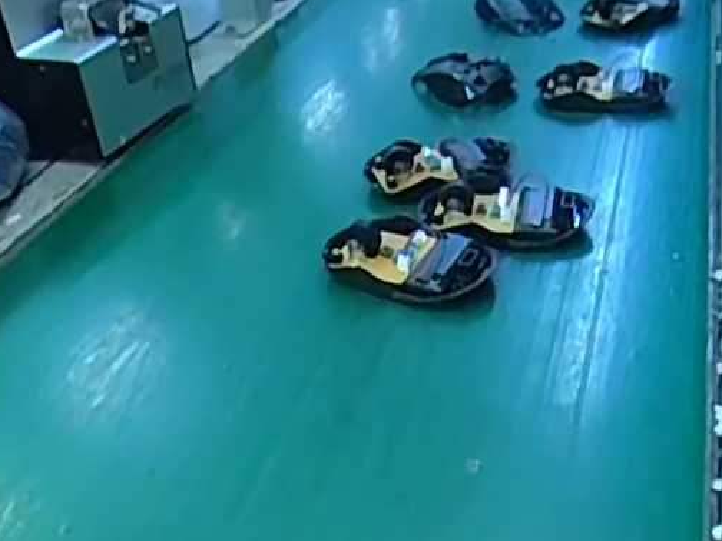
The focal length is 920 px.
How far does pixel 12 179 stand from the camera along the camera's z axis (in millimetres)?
613

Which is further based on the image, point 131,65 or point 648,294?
point 131,65

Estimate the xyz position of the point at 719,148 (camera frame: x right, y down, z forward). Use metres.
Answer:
(0.231, -0.079, 0.592)

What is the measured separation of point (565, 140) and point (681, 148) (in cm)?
7.5

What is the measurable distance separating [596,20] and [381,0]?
0.36m

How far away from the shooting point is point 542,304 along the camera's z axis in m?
0.48

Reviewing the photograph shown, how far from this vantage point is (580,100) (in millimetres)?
669

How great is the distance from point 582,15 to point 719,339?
0.46 meters

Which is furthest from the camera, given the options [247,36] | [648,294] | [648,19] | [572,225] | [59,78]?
[247,36]

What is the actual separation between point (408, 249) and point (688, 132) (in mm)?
238

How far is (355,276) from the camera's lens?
1.608 feet

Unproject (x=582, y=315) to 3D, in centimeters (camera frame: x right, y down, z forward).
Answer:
(11.0, 2.2, 46.0)

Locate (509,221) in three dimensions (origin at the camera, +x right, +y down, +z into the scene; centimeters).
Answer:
(8.4, -2.8, 52.3)

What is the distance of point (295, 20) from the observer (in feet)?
3.38

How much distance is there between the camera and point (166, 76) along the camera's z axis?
69.9cm

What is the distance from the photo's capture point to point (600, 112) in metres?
0.66

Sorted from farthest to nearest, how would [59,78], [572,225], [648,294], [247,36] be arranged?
[247,36] > [59,78] > [572,225] > [648,294]

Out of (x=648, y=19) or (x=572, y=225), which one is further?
(x=648, y=19)

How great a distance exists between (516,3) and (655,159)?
30.5 centimetres

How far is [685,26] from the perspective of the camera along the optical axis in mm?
794

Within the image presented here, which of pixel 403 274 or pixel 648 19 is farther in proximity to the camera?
pixel 648 19

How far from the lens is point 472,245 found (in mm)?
490

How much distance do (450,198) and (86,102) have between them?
27.6 cm
